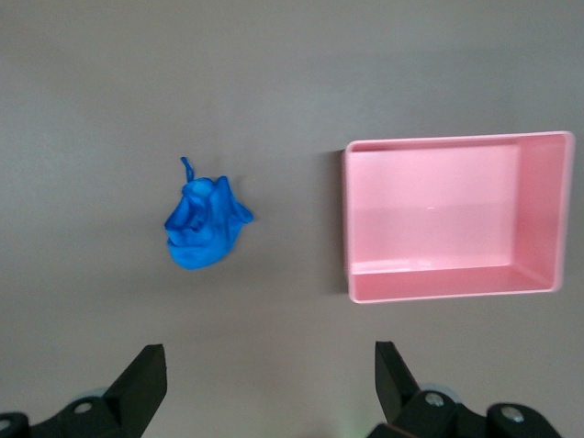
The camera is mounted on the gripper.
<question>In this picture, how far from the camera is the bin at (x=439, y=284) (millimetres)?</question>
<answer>I'd estimate 578 mm.</answer>
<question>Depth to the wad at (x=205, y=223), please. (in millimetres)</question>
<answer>The depth is 581 mm.</answer>
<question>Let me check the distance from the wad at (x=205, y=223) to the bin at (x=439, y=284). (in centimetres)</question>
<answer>About 39.6 cm.</answer>
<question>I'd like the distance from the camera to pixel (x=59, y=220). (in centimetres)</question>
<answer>Roughly 60.8 cm.</answer>
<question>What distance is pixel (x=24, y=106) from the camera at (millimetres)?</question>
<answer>Approximately 574 mm.</answer>
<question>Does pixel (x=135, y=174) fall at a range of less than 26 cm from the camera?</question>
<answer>no</answer>
